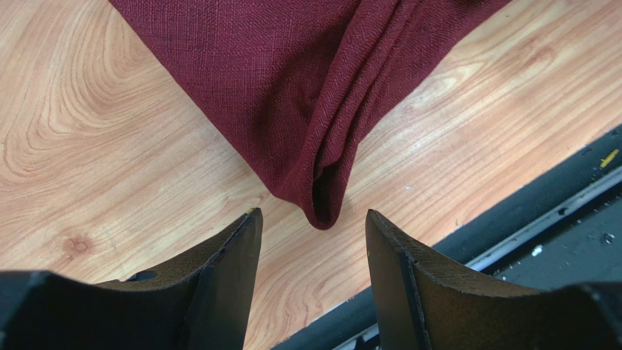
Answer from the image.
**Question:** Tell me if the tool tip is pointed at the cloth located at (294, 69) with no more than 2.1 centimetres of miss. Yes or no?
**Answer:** No.

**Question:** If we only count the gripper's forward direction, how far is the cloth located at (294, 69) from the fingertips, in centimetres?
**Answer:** Still 5.5 centimetres.

